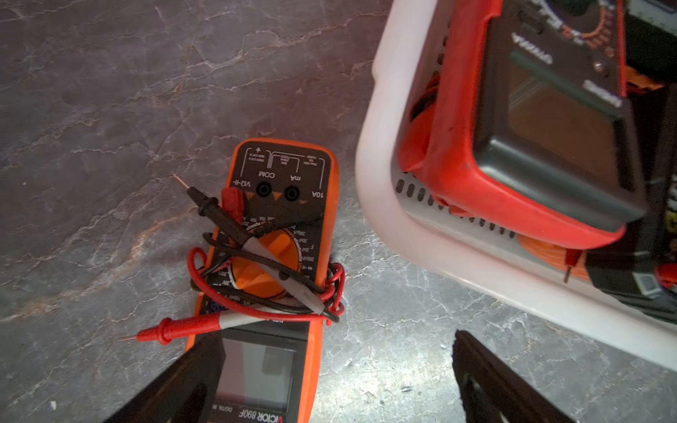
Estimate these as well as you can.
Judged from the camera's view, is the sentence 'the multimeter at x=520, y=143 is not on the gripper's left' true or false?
true
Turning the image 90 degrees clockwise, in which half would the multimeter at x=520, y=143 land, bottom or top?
bottom
